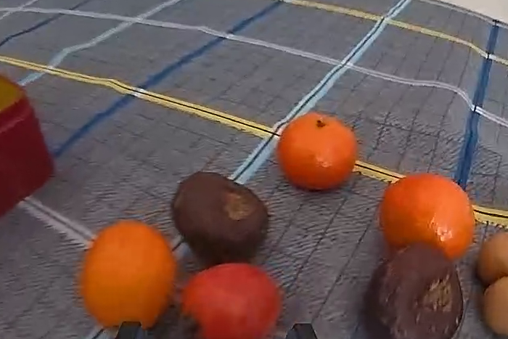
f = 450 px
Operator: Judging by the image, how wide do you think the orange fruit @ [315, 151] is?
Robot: Approx. 1.5 inches.
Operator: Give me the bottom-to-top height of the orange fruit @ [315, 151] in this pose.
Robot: Approx. 1.1 inches.
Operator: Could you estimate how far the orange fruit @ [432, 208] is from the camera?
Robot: Approx. 6.2 inches.
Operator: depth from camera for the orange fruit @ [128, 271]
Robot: Approx. 5.9 inches.
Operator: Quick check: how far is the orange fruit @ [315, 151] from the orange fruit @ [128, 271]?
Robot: Approx. 4.0 inches.
